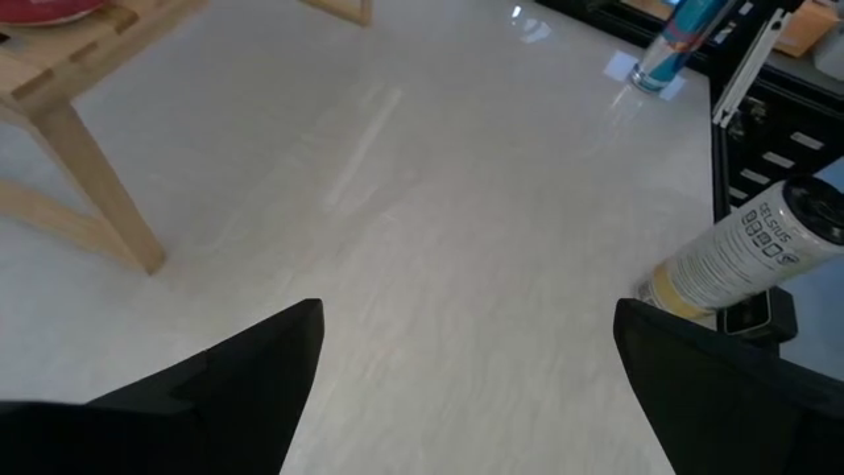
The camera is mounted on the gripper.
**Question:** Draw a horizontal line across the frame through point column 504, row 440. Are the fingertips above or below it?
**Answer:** above

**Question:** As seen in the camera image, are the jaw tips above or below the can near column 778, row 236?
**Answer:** below

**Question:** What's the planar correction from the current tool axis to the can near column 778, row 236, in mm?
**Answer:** right 213 millimeters; down 33 millimeters

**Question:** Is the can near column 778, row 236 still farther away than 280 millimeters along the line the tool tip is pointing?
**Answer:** nope

